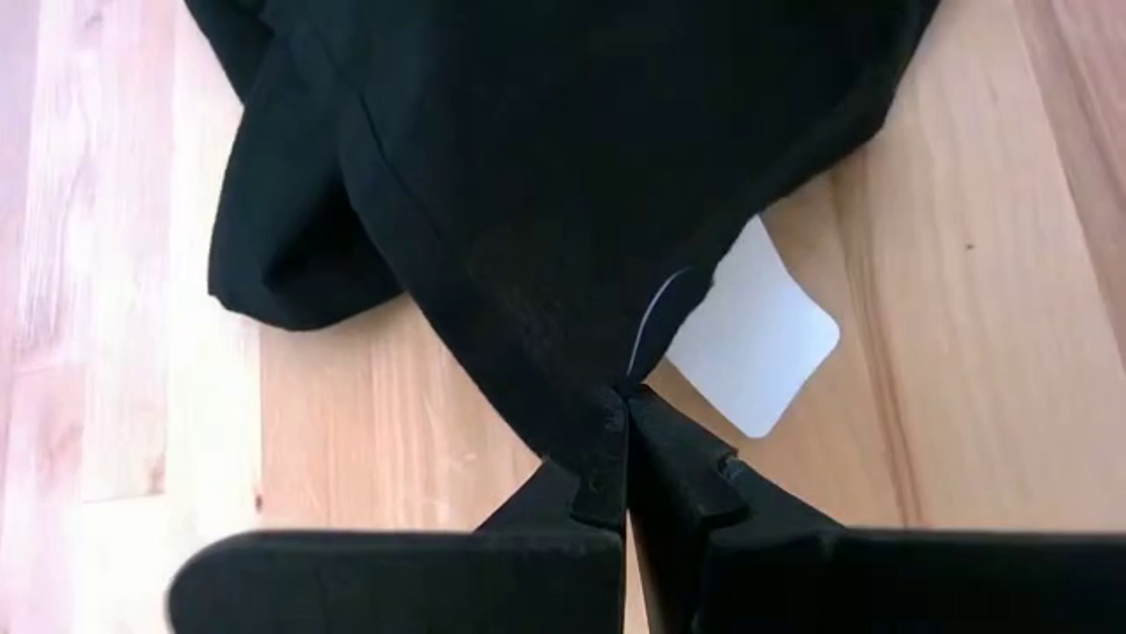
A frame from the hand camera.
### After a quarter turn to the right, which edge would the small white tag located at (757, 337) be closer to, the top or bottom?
Bottom.

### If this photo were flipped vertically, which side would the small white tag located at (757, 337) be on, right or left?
Right.

